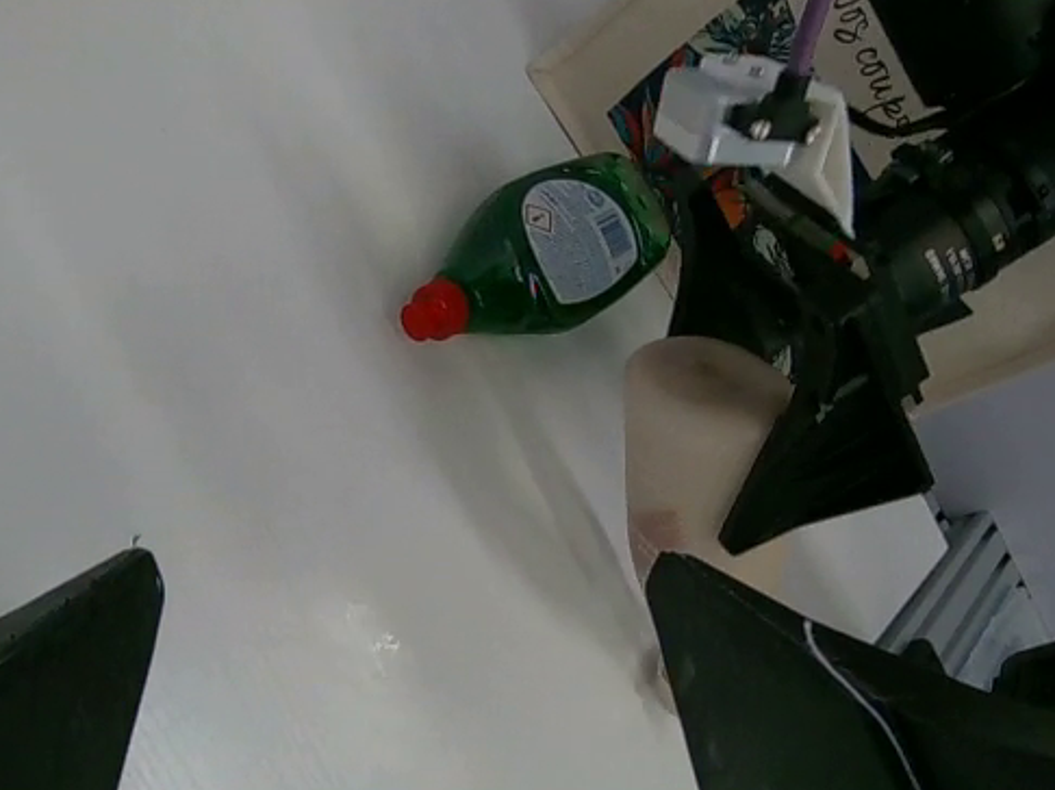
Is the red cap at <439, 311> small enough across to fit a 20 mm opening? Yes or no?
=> no
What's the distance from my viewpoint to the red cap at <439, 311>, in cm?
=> 42.6 cm
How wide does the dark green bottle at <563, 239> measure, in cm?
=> 8.5 cm
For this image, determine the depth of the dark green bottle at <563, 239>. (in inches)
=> 18.8 in
